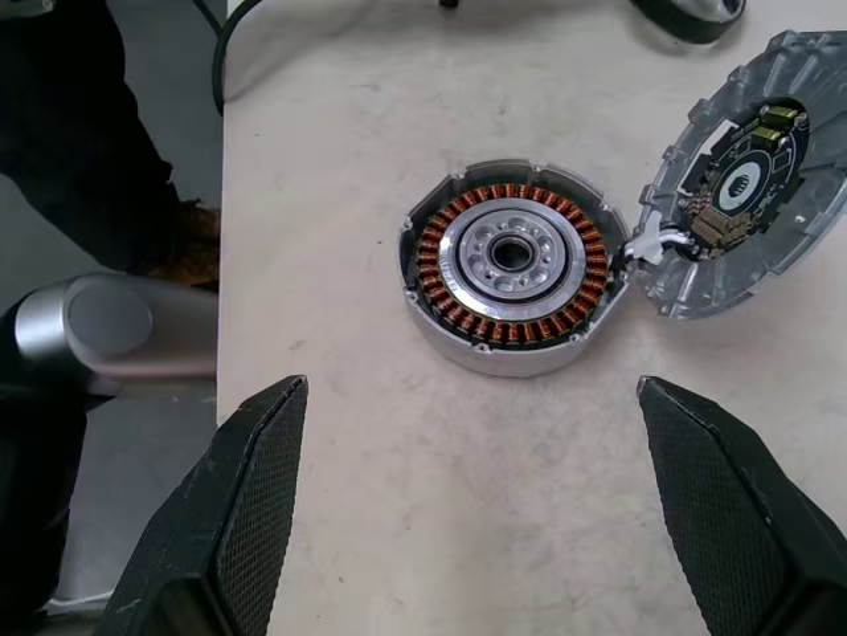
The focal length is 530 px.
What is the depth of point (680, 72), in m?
0.281
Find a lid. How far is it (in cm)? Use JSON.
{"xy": [745, 192], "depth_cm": 15.7}
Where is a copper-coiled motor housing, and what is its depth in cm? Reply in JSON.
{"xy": [510, 245], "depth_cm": 21.4}
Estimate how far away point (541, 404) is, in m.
0.203
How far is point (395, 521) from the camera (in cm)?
18.7
